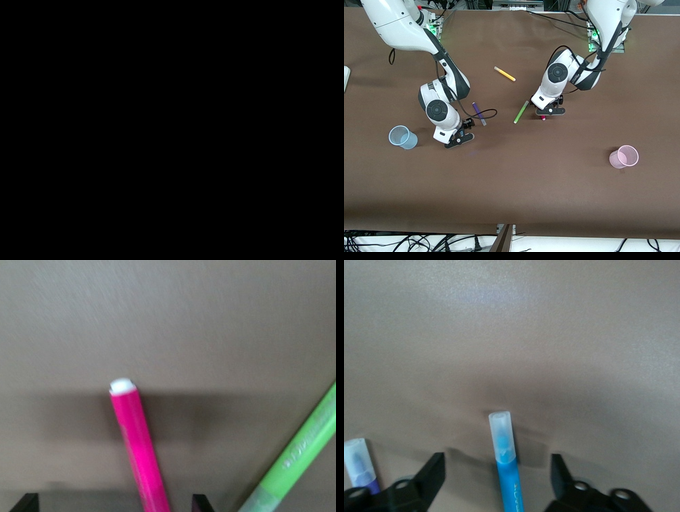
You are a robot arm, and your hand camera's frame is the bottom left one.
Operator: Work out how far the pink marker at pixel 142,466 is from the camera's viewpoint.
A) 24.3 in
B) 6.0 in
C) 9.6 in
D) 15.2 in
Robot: B) 6.0 in
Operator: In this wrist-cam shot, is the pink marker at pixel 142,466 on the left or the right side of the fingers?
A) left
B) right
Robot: B) right
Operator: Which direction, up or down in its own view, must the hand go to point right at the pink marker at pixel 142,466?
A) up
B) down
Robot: A) up
